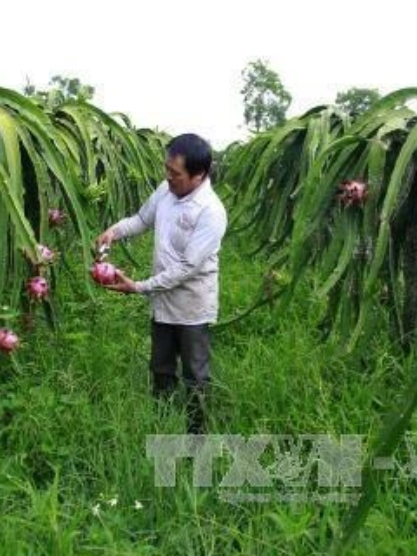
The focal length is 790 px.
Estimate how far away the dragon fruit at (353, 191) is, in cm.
228.7
